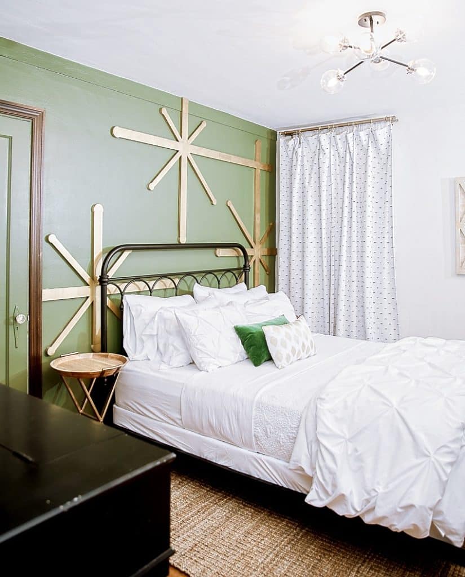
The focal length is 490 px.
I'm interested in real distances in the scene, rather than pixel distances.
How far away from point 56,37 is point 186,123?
1.34 meters

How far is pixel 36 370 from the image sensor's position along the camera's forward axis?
3.09m

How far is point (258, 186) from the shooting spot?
4910mm

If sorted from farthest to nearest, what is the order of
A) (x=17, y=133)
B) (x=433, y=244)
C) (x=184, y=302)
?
(x=433, y=244) > (x=184, y=302) > (x=17, y=133)

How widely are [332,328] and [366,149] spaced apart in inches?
66.8

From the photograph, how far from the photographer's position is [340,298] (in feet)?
15.1

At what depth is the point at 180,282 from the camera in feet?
13.3

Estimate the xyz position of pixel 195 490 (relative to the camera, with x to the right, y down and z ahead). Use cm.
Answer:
(-22, 117, 283)

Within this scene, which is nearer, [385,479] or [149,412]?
[385,479]

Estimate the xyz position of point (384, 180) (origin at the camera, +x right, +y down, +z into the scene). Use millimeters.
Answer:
(1372, -978, 4395)

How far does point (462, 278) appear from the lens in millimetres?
4215

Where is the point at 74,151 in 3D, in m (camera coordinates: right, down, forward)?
(-1.05, -0.91, 3.22)

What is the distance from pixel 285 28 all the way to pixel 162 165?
1.49 meters

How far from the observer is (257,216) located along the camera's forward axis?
4914 mm

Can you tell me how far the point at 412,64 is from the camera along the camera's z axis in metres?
2.62

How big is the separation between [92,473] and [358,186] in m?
4.02

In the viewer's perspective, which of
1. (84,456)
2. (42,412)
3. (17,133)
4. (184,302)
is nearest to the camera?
(84,456)

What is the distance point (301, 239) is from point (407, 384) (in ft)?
8.57

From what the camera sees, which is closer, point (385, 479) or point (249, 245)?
point (385, 479)

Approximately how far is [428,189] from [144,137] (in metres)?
2.52

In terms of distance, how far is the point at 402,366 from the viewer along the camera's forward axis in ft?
9.30

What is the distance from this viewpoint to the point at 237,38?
2.81m

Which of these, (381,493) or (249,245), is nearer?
(381,493)
